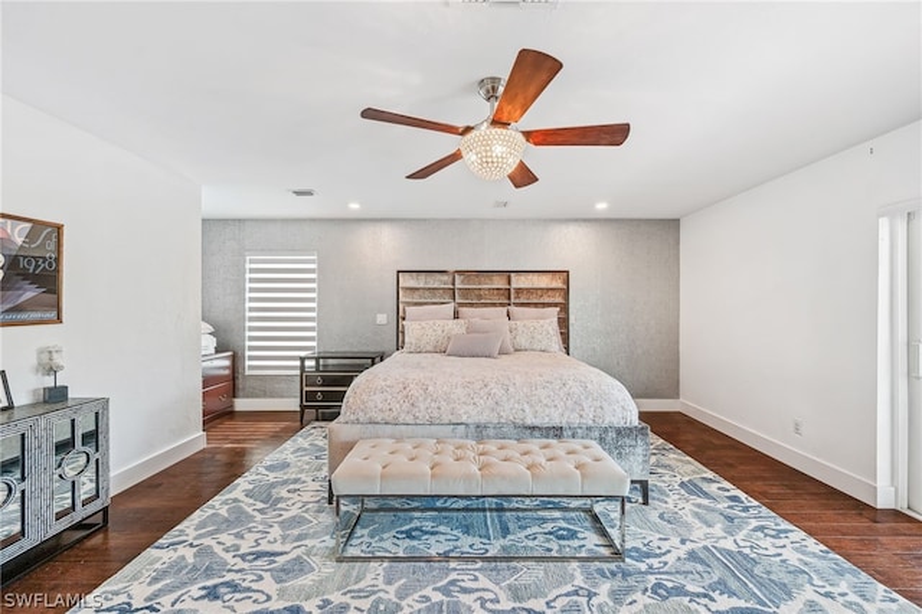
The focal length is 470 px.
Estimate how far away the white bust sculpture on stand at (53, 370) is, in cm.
268.2
